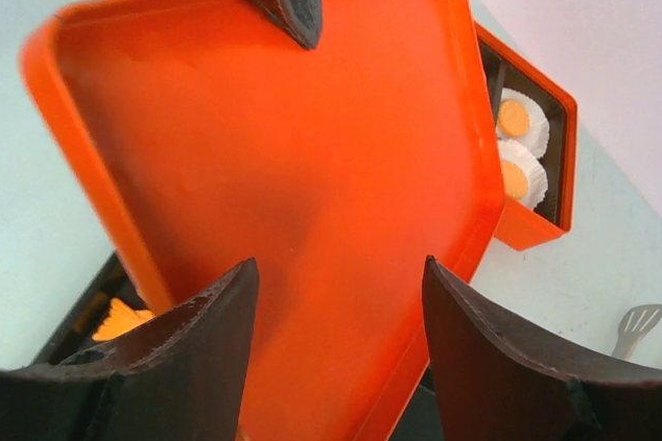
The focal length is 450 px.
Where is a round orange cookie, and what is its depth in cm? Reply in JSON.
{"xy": [513, 118], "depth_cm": 53.7}
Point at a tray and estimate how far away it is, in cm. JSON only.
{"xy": [279, 153], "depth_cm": 18.6}
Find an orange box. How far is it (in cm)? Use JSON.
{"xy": [528, 227], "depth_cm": 44.8}
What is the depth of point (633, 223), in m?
0.614
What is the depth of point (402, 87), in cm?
27.9
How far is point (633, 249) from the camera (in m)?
0.593
